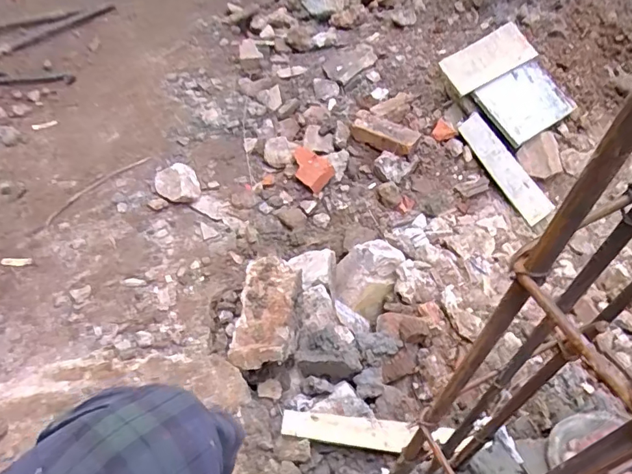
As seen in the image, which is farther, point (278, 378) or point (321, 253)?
point (321, 253)

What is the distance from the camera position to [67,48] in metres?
1.28

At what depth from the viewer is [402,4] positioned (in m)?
1.57

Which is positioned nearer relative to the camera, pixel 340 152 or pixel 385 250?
pixel 385 250

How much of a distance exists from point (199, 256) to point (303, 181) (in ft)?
1.00

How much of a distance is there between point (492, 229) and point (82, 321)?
87.4 cm

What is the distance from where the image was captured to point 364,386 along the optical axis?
814mm

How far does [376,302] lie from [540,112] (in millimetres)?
659

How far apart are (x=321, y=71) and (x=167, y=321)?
80.5cm

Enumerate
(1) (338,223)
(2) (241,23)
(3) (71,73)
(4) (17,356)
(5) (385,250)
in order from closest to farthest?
(4) (17,356) < (5) (385,250) < (1) (338,223) < (3) (71,73) < (2) (241,23)

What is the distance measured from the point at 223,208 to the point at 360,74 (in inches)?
20.97

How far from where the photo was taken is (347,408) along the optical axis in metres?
0.76

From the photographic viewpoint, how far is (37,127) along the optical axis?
1.16 m

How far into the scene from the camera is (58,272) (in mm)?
917

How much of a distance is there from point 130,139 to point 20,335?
0.52 meters

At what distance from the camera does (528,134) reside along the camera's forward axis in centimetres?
118.7

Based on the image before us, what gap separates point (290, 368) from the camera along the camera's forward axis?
889mm

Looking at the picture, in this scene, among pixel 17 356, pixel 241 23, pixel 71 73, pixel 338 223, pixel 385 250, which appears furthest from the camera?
pixel 241 23

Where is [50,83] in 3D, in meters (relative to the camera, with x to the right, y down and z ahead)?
(-0.692, -0.401, 1.262)

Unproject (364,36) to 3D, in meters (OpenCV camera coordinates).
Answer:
(0.144, -0.600, 1.449)

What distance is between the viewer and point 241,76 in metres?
1.36

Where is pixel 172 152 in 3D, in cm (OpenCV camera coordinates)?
(-35.3, -20.7, 119.0)

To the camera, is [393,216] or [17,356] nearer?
[17,356]
